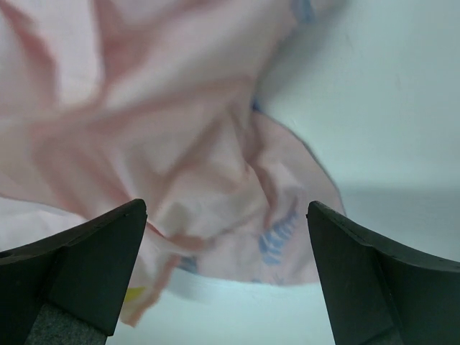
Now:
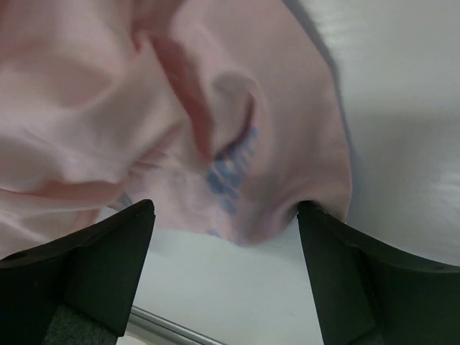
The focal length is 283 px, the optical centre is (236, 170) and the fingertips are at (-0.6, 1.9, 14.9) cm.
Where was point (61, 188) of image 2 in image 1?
[179, 238]
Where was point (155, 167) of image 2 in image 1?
[229, 232]
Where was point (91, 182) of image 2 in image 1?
[193, 237]
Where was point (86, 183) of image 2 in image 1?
[191, 237]
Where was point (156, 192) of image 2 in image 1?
[221, 249]
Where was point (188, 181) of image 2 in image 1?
[247, 242]
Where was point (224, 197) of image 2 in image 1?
[267, 255]
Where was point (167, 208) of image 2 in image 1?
[225, 261]
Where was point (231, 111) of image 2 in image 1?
[289, 205]
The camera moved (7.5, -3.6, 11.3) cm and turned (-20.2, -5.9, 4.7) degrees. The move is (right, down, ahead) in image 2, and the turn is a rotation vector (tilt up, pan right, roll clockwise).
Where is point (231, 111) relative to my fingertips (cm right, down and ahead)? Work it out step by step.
In image 1: (289, 205)
Lens distortion: small
With the camera's turn undone = (289, 205) rotated by (20.2, 5.9, -4.7) degrees = (320, 97)
Shift in x = 320 - 231 = 89 px
Pixels from centre = 320 - 236 = 84 px
Depth = (focal length × move right - pixels from centre × move ahead) / shift = (283 × 7.5 - 84 × 11.3) / 89 = (2122.5 - 949.2) / 89 = 1173.3 / 89 = 13.2 cm
Right of the camera = (x - centre x) × depth / focal length = (231 - 236) × 13.2 / 283 = -0.2 cm
Down from the camera = (y - centre y) × depth / focal length = (111 - 170) × 13.2 / 283 = -2.8 cm
Offset = (right, down, depth) - fingertips = (-0.2, -2.8, 13.2) - (-0.6, 1.9, 14.9) = (0.4, -4.7, -1.7) cm
Between the fingers? no
